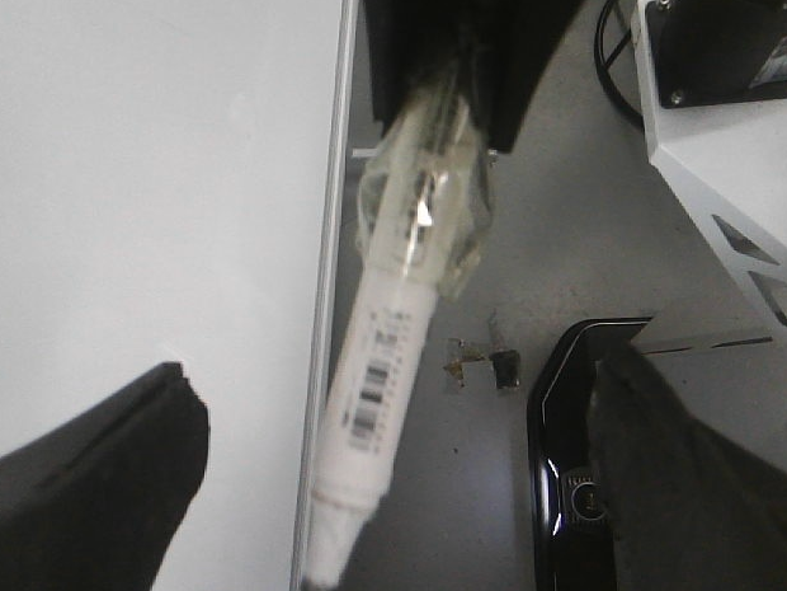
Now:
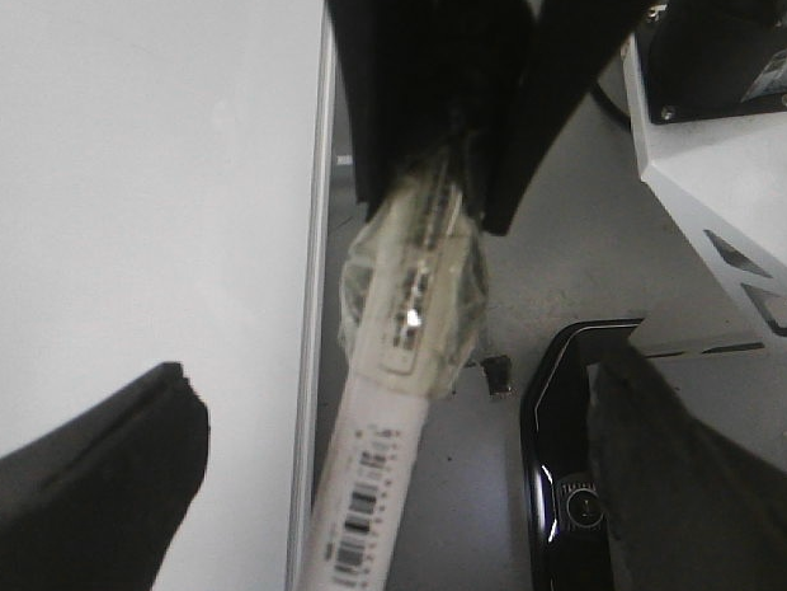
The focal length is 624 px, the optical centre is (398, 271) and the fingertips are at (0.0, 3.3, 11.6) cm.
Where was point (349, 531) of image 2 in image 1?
[364, 401]
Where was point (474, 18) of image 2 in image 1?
out of view
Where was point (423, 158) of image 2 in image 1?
[434, 69]
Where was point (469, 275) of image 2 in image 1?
[475, 186]
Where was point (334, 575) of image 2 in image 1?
[350, 439]
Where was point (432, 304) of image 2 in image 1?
[441, 203]
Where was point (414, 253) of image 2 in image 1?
[425, 157]
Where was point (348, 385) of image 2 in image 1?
[363, 280]
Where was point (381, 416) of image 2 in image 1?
[393, 301]
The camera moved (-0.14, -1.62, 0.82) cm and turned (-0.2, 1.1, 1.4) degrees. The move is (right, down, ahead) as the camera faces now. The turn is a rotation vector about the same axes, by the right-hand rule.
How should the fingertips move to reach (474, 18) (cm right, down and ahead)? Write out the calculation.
Match in image 1: out of view, so can't triangulate
Estimated depth ≈ 10.4 cm
Right of the camera = (x - centre x) * depth / focal length = (474 - 398) * 10.4 / 624 = 1.3 cm
Down from the camera = (y - centre y) * depth / focal length = (18 - 271) * 10.4 / 624 = -4.2 cm
Offset = (right, down, depth) - fingertips = (1.3, -4.2, 10.4) - (0.0, 3.3, 11.6) = (1.3, -7.5, -1.2) cm
Would closing now pinch that exact spot? no
